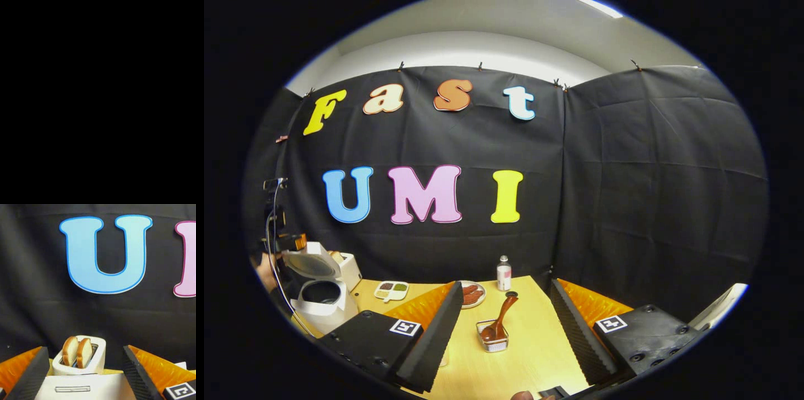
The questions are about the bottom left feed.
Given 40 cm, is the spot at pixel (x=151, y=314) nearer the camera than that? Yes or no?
no
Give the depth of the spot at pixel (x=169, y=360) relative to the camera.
61.2 cm
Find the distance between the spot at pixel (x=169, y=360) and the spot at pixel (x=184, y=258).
45.8 cm
